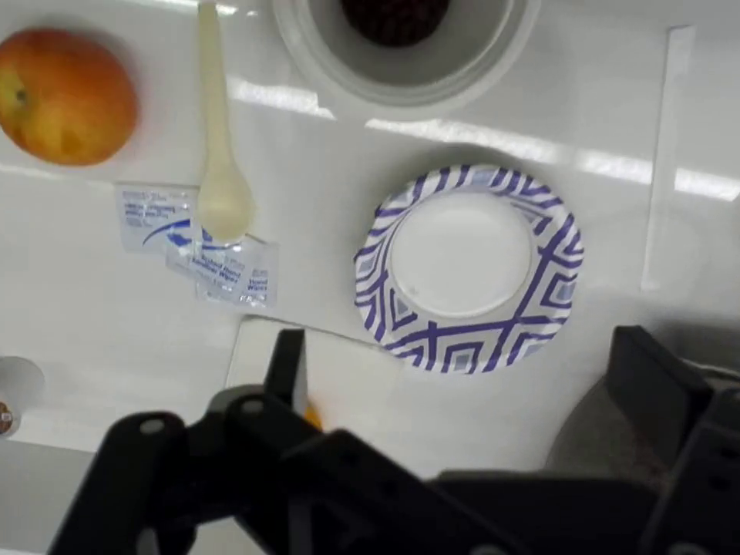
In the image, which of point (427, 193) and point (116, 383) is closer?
point (427, 193)

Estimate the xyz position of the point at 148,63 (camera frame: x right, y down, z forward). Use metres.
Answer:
(-0.134, -0.130, 0.340)

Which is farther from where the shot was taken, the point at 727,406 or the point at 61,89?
the point at 61,89

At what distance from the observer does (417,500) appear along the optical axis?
0.082m

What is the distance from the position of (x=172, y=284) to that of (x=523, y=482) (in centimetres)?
35.3

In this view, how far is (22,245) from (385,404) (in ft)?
0.954

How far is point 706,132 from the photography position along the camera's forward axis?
1.173ft

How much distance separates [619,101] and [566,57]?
0.043 metres

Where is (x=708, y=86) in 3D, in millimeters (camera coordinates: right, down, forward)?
(202, -114, 346)

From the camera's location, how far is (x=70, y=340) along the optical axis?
16.69 inches

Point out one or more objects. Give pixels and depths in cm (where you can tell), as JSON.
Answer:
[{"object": "patterned dish", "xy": [543, 315], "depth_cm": 38.9}, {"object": "orange", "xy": [314, 417]}]

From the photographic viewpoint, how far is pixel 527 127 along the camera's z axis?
0.356m

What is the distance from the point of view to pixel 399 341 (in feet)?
1.275

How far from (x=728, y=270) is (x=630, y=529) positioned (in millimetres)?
380

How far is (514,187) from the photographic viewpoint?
1.162 feet

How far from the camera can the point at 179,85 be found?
1.132 feet

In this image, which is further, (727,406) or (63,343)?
(63,343)

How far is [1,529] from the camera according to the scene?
396 millimetres
